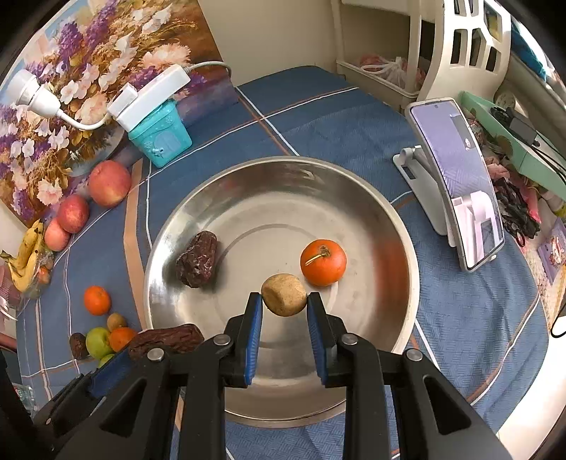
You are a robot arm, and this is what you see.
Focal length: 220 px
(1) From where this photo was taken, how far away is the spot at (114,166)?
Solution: 247 mm
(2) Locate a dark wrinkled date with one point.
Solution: (197,259)
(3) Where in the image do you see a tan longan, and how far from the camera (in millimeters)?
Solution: (284,294), 114 mm
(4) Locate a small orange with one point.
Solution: (323,262)
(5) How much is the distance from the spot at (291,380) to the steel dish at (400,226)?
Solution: 148 mm
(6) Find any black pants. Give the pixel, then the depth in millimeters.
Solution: This photo doesn't show any black pants.
